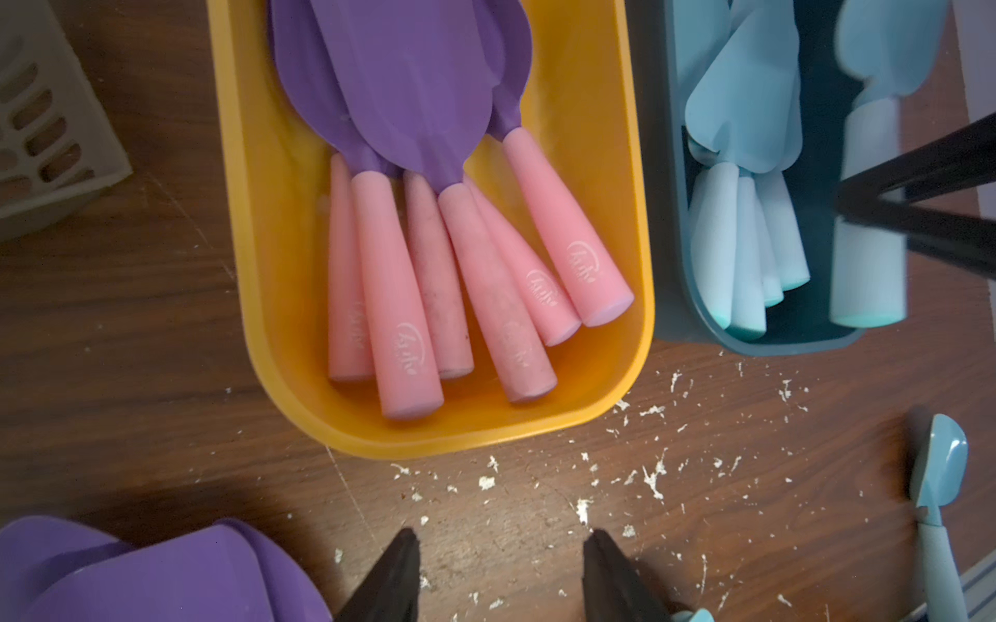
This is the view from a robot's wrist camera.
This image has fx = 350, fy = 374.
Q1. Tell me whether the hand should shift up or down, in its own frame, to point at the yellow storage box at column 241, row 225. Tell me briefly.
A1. You'd move up.

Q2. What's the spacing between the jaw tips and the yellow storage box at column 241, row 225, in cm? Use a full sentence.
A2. Distance from the claw tips to the yellow storage box at column 241, row 225 is estimated at 12.0 cm.

